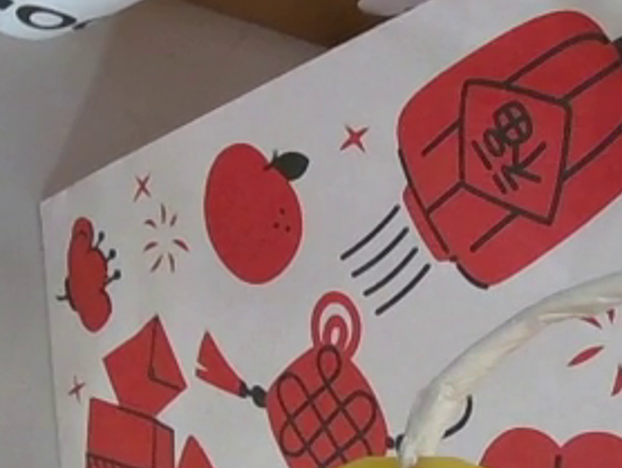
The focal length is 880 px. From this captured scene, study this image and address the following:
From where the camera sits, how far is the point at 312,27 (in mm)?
417

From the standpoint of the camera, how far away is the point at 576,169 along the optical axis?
0.16 metres

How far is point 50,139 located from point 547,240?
0.705 feet

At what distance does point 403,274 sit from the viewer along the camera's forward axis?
0.607 ft

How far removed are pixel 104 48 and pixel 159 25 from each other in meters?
0.03

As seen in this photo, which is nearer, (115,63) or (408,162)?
(408,162)

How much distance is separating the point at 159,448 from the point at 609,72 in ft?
0.53

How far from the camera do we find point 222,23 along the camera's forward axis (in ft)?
1.30

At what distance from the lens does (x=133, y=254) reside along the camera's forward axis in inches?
10.32

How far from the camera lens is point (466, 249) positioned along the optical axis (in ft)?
0.57

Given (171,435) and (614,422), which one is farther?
(171,435)

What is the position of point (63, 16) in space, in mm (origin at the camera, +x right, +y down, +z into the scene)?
(-84, -74, 305)

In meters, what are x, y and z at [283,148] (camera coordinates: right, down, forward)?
(-0.006, -0.021, 0.212)

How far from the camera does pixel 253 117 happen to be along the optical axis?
0.22 m

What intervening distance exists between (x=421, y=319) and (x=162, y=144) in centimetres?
10.2

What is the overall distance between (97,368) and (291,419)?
3.60 inches

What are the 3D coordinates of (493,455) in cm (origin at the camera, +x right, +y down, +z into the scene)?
(3.6, 4.3, 17.3)

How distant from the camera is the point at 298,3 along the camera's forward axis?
0.39m

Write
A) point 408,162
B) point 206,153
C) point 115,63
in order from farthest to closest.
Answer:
point 115,63, point 206,153, point 408,162

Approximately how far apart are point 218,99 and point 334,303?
0.670 feet

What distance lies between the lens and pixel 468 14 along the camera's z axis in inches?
7.00

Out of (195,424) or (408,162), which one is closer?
(408,162)

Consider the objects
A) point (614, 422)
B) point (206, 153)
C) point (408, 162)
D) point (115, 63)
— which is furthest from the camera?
point (115, 63)
